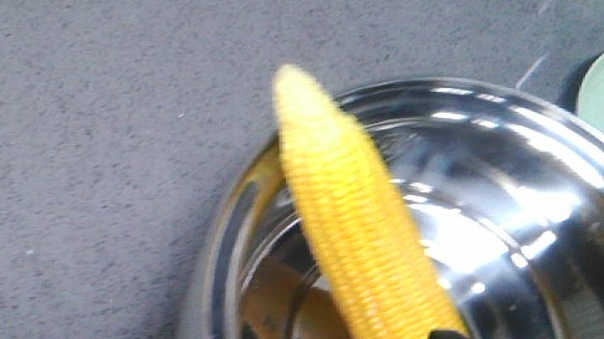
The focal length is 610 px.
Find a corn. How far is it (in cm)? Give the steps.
Pixel: (358, 224)
Opposite edges: (314, 255), (407, 211)
Span in pixels = √((407 - 314)² + (255 - 211)²) = 103 px
Real span ≈ 4.6 cm
Depth = focal length · real span / span in pixels = 610 · 4.6 / 103 = 27.2 cm
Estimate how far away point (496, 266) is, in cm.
35.9
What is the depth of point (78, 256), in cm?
38.1
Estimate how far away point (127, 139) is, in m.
0.419
